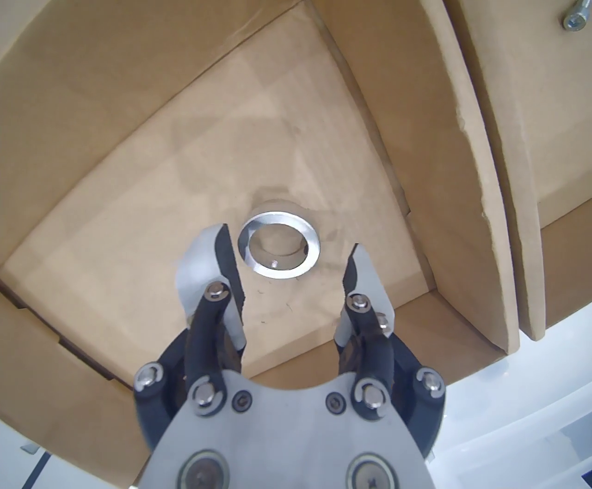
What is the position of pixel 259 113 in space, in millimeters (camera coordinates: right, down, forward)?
(-16, -74, 120)

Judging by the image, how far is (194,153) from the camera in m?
0.127

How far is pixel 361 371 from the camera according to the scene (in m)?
0.064

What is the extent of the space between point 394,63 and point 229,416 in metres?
0.127

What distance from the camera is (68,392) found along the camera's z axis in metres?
0.163

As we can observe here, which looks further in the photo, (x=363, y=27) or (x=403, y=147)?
(x=403, y=147)

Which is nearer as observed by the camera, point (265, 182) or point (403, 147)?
point (403, 147)

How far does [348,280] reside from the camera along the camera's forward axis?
0.361ft

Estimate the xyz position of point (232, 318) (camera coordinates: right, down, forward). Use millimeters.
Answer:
(-22, 28, 86)

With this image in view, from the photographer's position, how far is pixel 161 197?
0.137 meters

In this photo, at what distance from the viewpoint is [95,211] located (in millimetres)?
139

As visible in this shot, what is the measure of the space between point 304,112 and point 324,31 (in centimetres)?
3.8

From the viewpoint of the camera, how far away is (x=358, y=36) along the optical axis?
86mm

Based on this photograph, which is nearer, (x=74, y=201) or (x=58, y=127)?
(x=58, y=127)

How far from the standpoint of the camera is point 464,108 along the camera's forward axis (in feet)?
0.213

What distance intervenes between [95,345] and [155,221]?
136 millimetres

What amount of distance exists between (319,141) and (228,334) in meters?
0.111
